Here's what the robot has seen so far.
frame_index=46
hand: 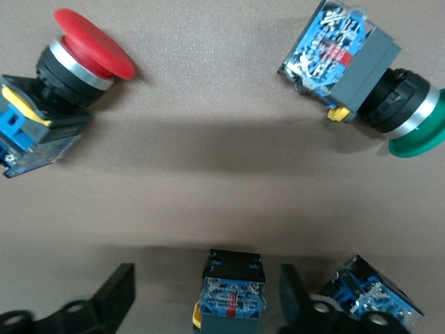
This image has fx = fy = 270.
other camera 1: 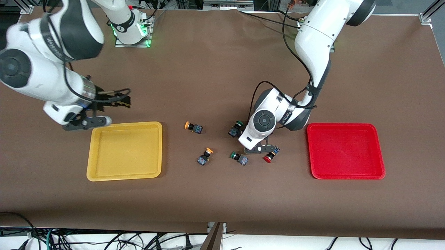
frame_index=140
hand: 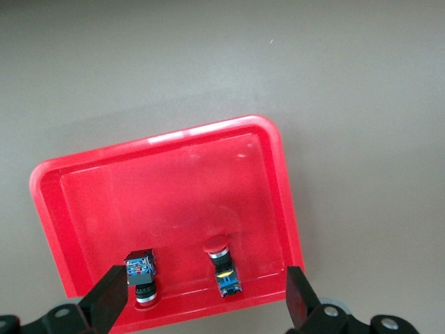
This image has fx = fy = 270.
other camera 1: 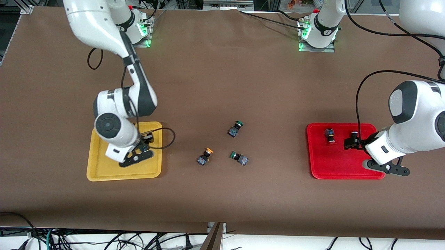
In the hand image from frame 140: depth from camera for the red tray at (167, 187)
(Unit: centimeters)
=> Depth: 37.9 centimetres.
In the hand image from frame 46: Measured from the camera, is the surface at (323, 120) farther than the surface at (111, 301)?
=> yes
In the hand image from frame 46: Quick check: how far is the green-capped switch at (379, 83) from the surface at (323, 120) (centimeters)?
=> 3.5 centimetres or so.
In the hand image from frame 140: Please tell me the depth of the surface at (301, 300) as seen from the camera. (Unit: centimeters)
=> Roughly 11.8 centimetres from the viewpoint.
